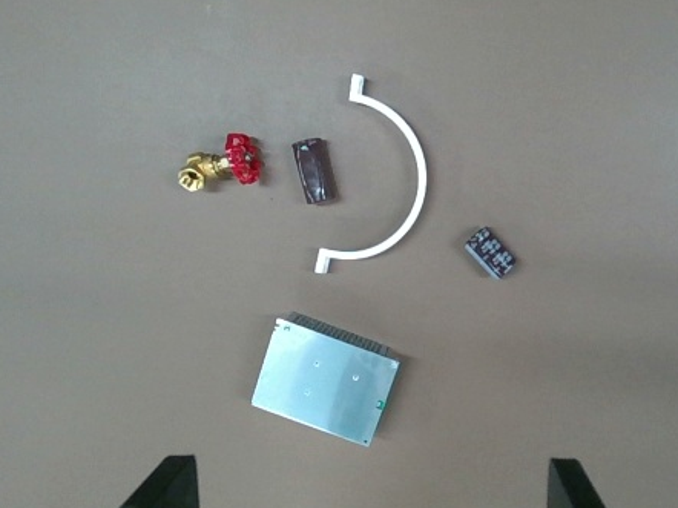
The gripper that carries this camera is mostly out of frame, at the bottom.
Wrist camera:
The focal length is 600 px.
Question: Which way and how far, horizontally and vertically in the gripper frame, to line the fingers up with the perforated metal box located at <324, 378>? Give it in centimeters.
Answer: 7.7 cm to the left; 9.0 cm down

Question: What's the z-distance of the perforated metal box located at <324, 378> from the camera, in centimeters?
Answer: 60.4 cm

